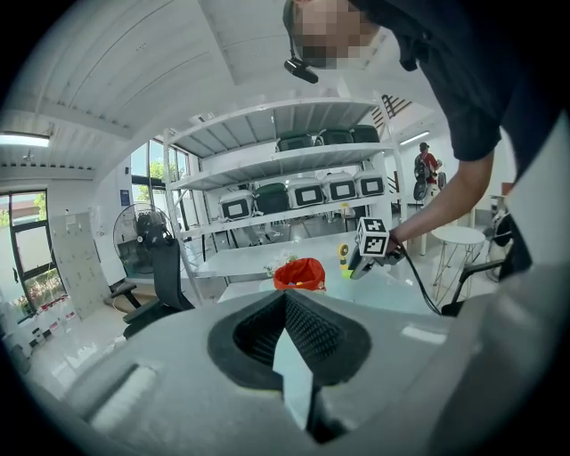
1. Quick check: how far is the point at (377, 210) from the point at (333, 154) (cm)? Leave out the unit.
92.2
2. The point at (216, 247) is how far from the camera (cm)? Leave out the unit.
156.7
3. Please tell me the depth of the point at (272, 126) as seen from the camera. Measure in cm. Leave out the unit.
111.9
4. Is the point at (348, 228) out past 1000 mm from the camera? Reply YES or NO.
YES
